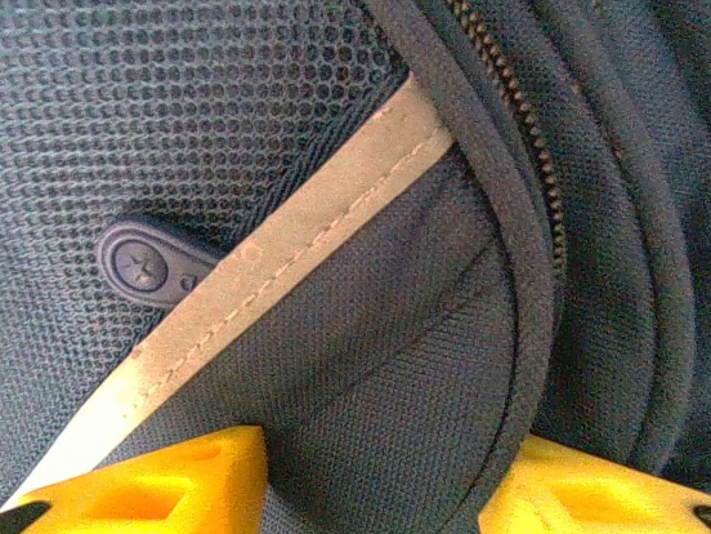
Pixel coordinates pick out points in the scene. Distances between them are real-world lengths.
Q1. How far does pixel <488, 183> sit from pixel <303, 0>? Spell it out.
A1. four centimetres

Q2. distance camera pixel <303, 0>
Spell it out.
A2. seven centimetres

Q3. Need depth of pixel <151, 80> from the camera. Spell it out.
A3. seven centimetres

